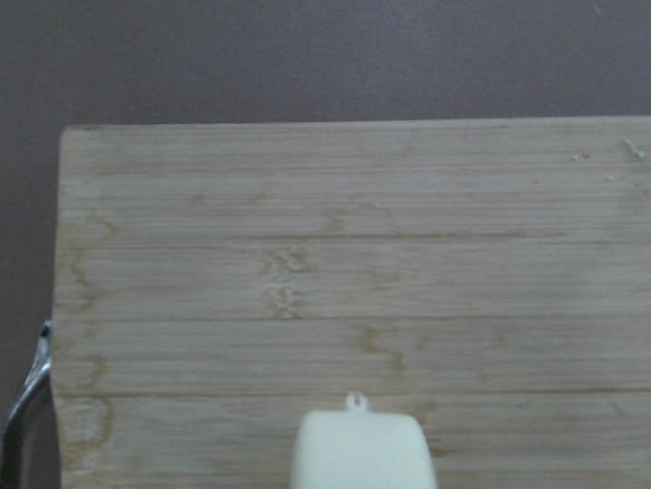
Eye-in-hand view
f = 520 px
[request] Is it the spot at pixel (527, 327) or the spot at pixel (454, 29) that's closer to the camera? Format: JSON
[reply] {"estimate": "spot at pixel (527, 327)"}
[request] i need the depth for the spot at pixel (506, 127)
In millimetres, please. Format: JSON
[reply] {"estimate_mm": 167}
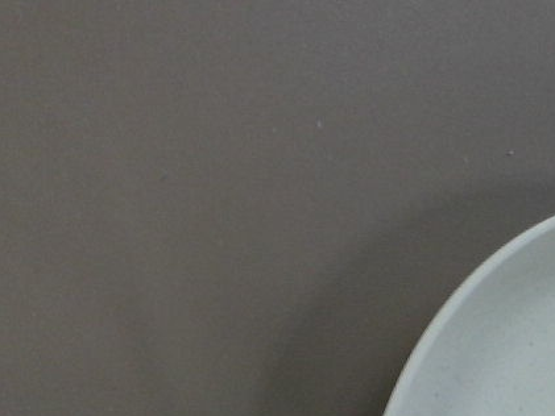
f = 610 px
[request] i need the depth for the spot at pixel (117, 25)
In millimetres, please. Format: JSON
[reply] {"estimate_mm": 182}
